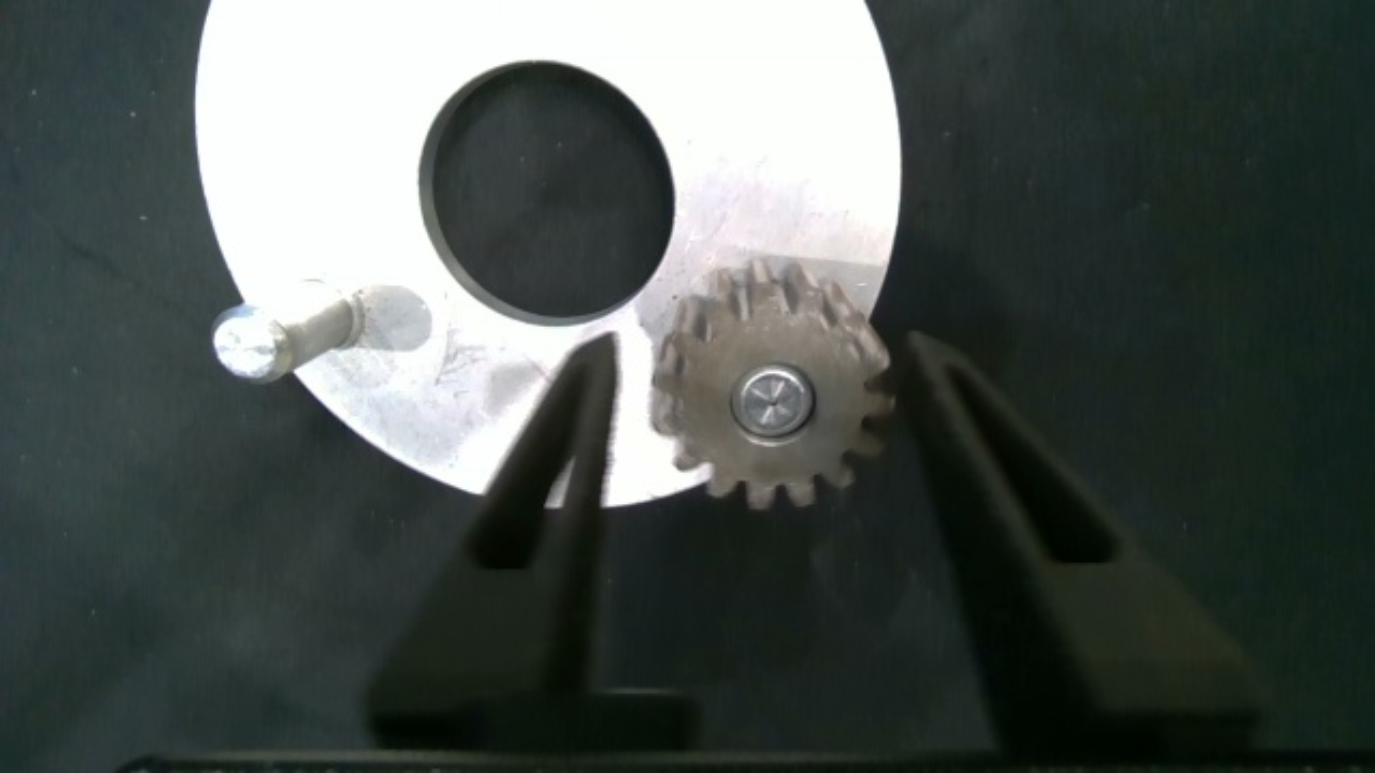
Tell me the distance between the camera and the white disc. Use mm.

133 millimeters

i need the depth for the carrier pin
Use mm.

138 millimeters

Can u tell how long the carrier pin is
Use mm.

29 millimeters

